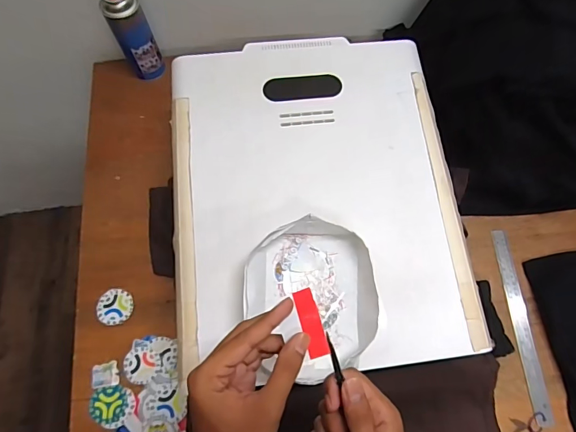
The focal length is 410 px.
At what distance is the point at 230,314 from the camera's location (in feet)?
1.78

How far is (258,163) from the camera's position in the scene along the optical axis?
1.952 feet

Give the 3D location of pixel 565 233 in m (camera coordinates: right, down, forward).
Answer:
(0.510, 0.033, 0.713)

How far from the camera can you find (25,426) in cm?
139.2

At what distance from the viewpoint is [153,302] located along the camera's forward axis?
2.322 ft

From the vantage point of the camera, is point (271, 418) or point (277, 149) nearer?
point (271, 418)

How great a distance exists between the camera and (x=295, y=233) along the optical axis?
545 millimetres

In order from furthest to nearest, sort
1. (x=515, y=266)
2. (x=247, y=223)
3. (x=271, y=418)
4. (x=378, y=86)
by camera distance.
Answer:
(x=515, y=266)
(x=378, y=86)
(x=247, y=223)
(x=271, y=418)

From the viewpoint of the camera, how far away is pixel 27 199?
1.68 metres

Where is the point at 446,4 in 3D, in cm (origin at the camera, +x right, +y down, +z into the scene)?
(27.0, -36.1, 67.8)

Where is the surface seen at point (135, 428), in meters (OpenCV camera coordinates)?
(-0.228, 0.319, 0.633)

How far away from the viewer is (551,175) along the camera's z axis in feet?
2.10

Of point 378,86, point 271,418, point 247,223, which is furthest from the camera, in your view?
point 378,86

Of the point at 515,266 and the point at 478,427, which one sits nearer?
the point at 478,427

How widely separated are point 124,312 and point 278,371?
0.46 meters

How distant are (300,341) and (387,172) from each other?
32.3 cm

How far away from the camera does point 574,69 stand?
0.53 m

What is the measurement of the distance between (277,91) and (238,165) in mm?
144

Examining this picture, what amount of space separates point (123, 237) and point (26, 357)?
103.9 centimetres

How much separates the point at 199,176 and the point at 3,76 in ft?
4.58

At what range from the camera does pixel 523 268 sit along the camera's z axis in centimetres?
70.1

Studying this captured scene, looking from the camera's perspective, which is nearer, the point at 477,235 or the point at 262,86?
the point at 262,86

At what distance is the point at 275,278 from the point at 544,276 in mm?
497
